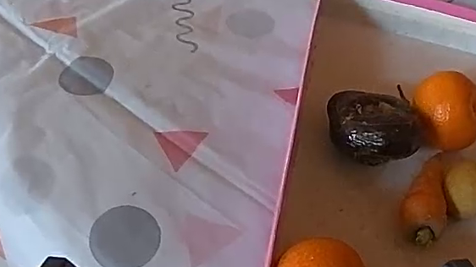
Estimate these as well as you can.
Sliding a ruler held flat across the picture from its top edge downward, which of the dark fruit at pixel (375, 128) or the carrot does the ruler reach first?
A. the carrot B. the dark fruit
B
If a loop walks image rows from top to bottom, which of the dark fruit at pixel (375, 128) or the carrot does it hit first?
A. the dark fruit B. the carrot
A
